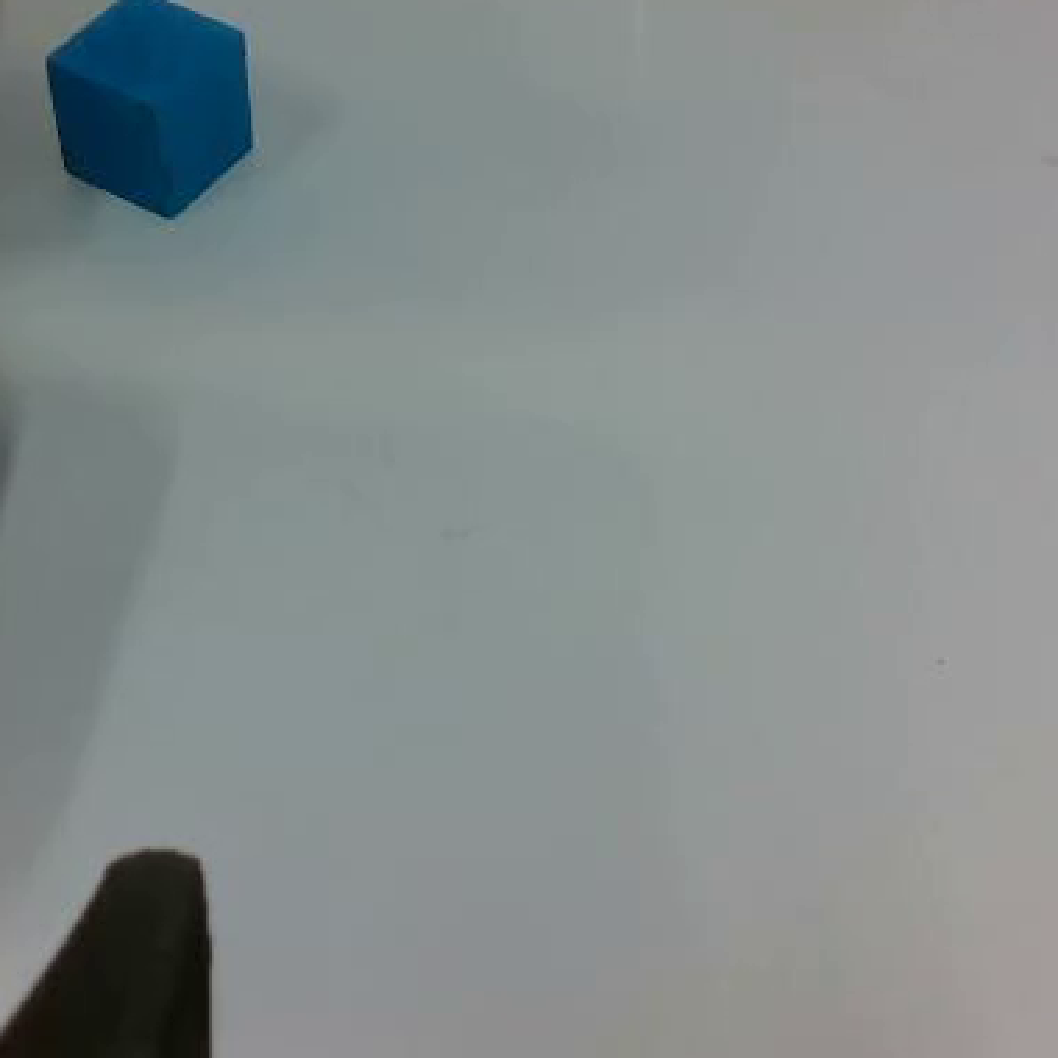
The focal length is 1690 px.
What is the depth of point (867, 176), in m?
0.58
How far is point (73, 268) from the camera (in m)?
0.57
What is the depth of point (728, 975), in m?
0.40
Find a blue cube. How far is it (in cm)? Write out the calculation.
Location: (148, 98)
Edges: (49, 61), (250, 142)
Span in pixels = √((250 − 49)² + (142 − 61)²) = 217 px
Physical span ≈ 7.7 cm
Depth = focal length × physical span ÷ span in pixels = 1690 × 7.7 ÷ 217 = 60.0 cm
